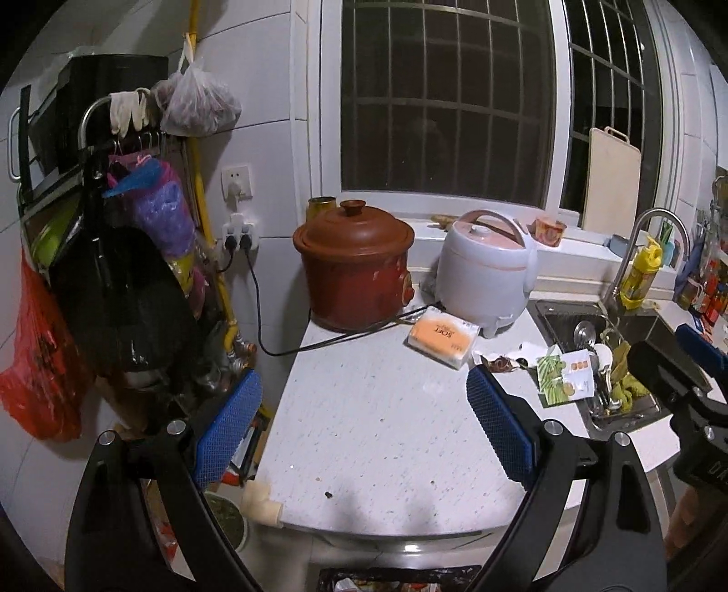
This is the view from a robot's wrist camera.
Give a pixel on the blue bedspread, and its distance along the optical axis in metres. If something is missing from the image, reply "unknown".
unknown
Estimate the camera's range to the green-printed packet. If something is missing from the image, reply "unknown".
0.405 metres
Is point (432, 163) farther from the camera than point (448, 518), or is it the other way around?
point (432, 163)
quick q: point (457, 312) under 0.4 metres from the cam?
no
